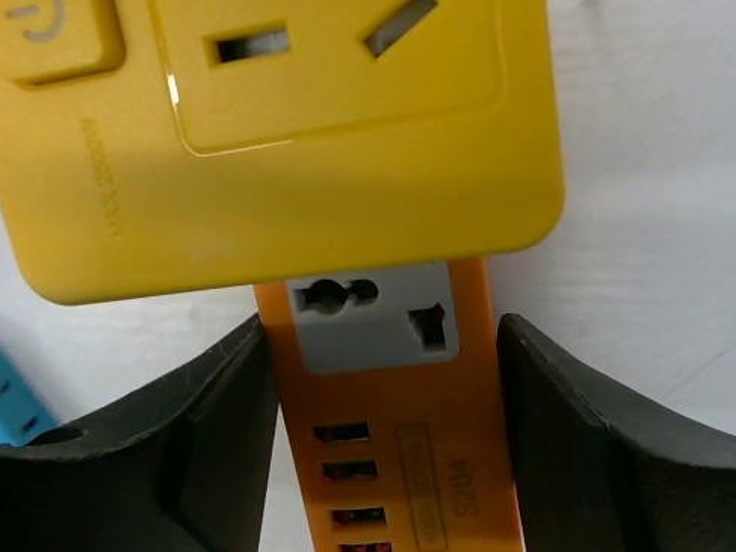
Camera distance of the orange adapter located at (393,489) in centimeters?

13.4 cm

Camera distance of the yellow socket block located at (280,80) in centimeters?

8.4 cm

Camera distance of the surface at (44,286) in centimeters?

9.8 cm

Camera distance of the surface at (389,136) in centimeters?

8.5 cm

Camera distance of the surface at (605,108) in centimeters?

13.8 cm

